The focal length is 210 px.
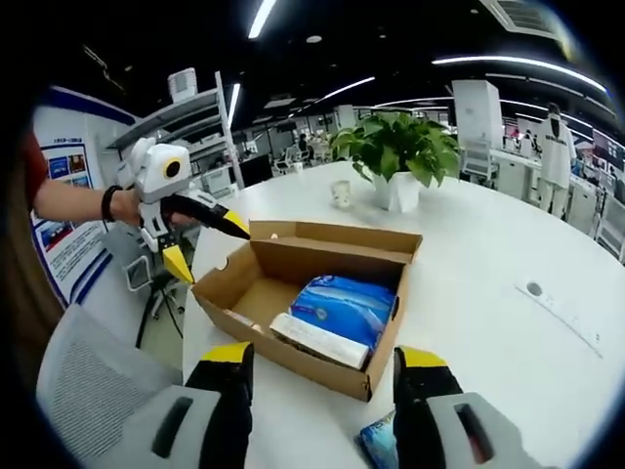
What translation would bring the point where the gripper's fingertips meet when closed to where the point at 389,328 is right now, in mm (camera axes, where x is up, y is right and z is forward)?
(-17, 51, 52)

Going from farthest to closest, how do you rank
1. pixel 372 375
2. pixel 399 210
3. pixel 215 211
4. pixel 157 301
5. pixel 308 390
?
pixel 157 301 > pixel 399 210 > pixel 215 211 > pixel 308 390 > pixel 372 375

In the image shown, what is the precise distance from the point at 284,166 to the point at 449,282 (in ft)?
17.587

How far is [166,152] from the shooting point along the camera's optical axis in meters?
0.173

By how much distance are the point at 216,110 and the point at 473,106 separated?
17.596ft

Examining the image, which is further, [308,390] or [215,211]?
[215,211]

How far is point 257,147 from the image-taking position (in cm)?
550.5

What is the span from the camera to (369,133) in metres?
0.395

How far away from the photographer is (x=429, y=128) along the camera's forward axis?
0.427 metres

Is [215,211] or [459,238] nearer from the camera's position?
[215,211]

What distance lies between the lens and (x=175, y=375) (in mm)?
248

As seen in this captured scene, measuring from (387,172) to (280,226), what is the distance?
273 millimetres

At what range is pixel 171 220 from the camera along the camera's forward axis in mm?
240

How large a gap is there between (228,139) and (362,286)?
2041 millimetres

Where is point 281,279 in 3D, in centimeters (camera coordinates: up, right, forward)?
(-5.4, -8.1, 39.5)

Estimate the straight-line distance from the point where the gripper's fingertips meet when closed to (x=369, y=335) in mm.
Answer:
100

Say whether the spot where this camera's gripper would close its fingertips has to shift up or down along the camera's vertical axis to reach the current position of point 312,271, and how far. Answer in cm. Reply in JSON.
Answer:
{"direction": "up", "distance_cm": 2.4}

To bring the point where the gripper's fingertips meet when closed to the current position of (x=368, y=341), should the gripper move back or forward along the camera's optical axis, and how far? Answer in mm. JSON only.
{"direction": "forward", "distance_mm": 80}

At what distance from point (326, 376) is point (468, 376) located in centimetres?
17.5

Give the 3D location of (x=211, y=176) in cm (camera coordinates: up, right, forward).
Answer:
(80.4, -118.1, 184.6)

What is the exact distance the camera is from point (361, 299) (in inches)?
9.58

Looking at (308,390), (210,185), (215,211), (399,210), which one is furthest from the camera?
(210,185)

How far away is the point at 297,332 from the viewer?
0.215 meters

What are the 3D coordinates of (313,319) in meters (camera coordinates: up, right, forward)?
(-0.084, -0.012, 0.247)

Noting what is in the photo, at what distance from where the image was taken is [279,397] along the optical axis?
0.670ft

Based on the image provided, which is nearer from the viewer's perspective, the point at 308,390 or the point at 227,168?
the point at 308,390

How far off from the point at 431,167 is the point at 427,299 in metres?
0.375
